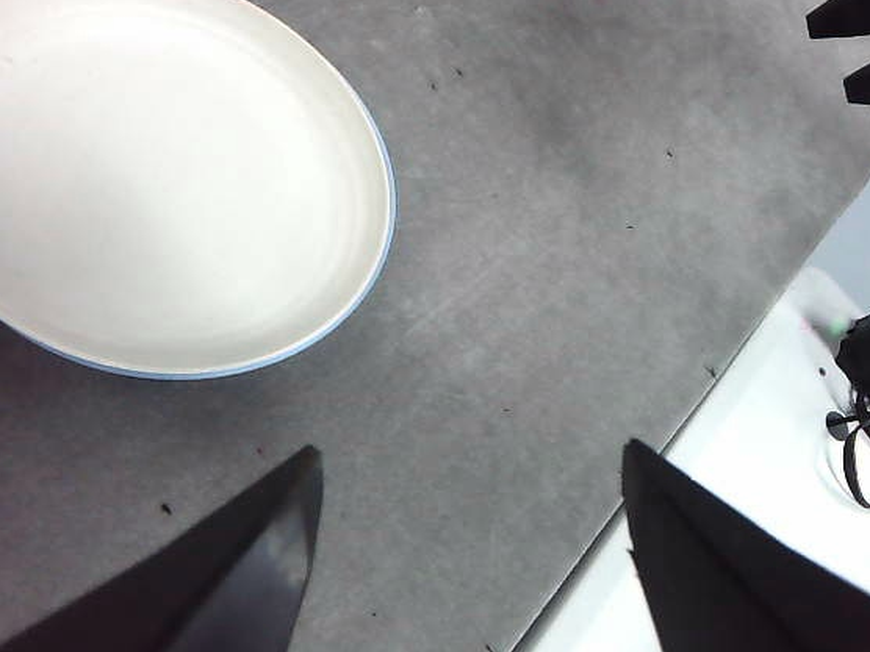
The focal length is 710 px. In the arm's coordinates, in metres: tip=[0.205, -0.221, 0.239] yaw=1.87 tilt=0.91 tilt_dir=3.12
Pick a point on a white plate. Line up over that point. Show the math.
White plate: at (179, 179)
Going straight down, the gripper lands at: (282, 588)
Gap right in the picture ≈ -0.073 m
Gap up in the picture ≈ 0.168 m
Picture right, in the arm's axes = (cos(yaw), sin(yaw)) = (cos(1.87), sin(1.87)) = (-0.295, 0.956)
Picture up, in the arm's axes = (-sin(yaw), cos(yaw)) = (-0.956, -0.295)
Move = gap right × picture right + gap up × picture up = -0.073 × (-0.295, 0.956) + 0.168 × (-0.956, -0.295) = (-0.139, -0.119) m
Target = tip + move = (0.205, -0.221) + (-0.139, -0.119) = (0.066, -0.340) m
Length of the move = √((-0.139)² + (-0.119)²) = 0.183 m
Already lined up (within 0.02 m)? 0.183 ≥ 0.02, so no
